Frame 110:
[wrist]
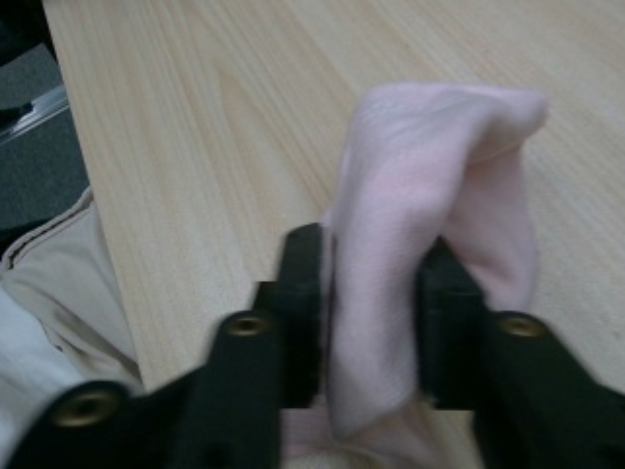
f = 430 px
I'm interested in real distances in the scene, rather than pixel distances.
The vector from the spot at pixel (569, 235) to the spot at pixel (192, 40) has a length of 0.17 m.
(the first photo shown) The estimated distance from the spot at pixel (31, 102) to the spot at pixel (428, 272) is 1.13 m.
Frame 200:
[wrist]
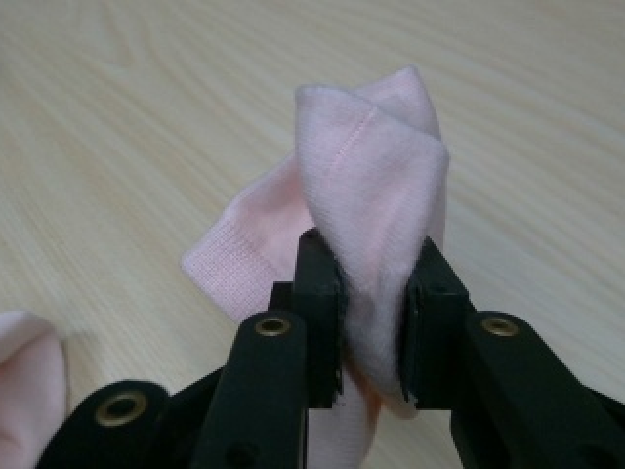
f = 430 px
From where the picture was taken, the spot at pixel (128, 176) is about 0.21 m away.
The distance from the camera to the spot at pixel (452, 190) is 0.19 m.
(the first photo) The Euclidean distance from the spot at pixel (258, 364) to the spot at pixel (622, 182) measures 0.12 m.
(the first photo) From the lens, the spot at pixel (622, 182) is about 0.12 m away.
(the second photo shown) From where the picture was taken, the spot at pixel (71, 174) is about 0.22 m away.
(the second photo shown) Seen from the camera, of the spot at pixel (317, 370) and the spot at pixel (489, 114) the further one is the spot at pixel (489, 114).
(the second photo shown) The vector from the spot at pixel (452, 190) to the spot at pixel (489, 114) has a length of 0.05 m.
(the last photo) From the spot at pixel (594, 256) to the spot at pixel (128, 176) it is 0.21 m.
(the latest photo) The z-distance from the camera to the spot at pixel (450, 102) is 0.21 m.
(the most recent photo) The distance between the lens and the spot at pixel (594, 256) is 0.17 m.
